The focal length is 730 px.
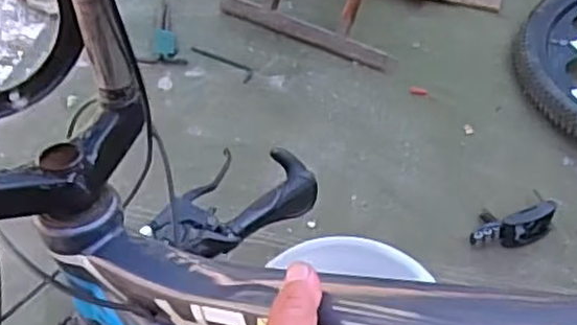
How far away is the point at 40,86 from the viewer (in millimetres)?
521

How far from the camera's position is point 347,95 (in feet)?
3.931

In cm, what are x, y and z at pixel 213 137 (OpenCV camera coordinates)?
(-11.3, -3.8, 113.2)

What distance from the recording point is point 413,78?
123.6 cm

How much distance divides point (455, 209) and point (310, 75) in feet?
1.138

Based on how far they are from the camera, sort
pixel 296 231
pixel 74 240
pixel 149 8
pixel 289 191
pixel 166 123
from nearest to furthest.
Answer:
pixel 74 240
pixel 289 191
pixel 296 231
pixel 166 123
pixel 149 8

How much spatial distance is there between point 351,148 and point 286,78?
180 mm

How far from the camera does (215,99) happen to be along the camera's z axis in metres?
1.184

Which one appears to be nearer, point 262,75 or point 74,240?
point 74,240

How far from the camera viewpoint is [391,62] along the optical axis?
1242 mm

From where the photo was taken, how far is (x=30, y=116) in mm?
1169

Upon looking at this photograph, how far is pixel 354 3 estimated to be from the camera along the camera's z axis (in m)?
1.243

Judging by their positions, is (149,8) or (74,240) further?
(149,8)

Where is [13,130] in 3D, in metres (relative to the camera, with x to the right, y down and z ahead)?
(-0.417, -0.049, 1.161)

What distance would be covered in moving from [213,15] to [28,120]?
36.0 cm

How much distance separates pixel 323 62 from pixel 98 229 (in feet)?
2.556

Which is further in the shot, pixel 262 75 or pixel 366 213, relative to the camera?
pixel 262 75

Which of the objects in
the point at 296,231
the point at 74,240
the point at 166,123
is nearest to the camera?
the point at 74,240

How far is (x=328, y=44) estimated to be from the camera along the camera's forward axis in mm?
1271

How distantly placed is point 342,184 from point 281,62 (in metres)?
0.277

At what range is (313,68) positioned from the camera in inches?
48.64

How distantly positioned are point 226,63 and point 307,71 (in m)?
0.138

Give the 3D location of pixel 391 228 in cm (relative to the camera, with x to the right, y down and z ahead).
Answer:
(14.6, 9.3, 101.9)
